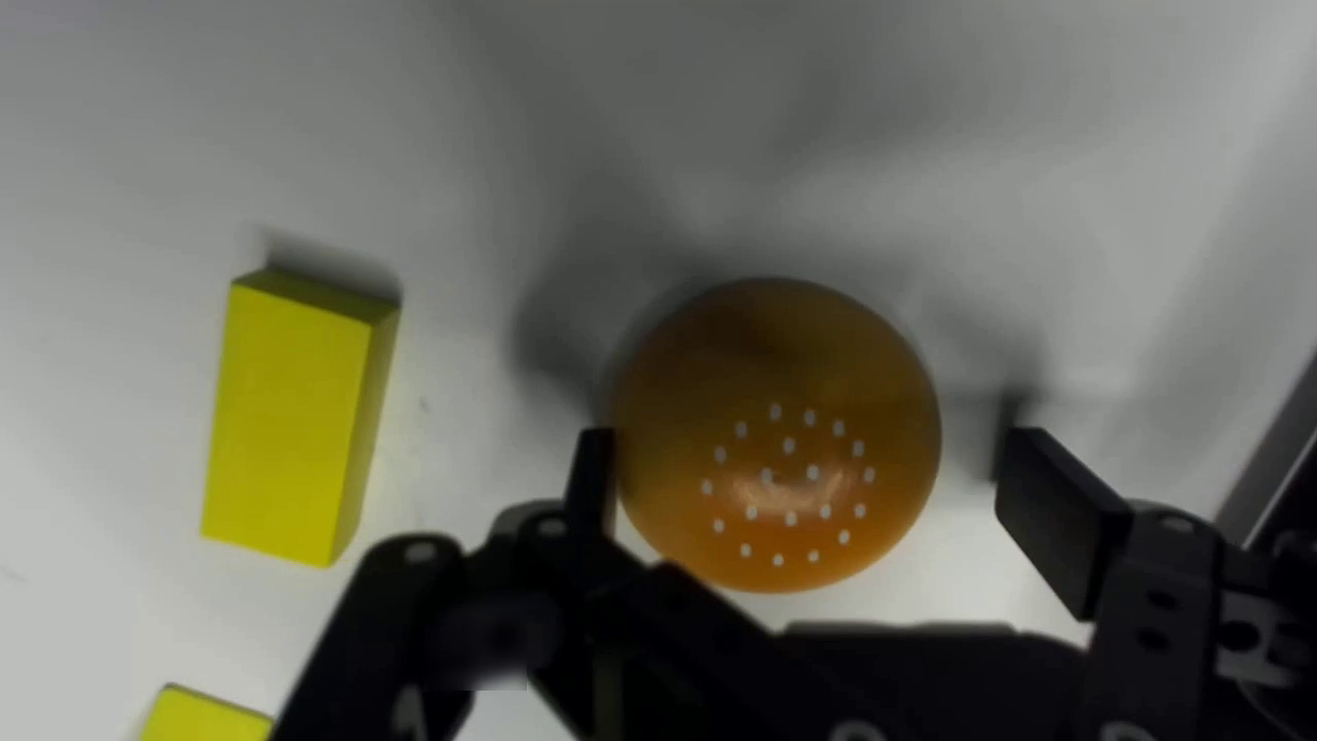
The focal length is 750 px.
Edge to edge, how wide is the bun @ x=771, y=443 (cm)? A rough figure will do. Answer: 6
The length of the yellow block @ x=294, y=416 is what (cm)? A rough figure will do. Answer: 6
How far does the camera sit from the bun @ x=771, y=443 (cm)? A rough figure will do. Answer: 14
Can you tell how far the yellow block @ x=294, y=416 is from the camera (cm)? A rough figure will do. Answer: 15
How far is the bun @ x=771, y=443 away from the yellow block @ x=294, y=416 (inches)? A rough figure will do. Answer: 4
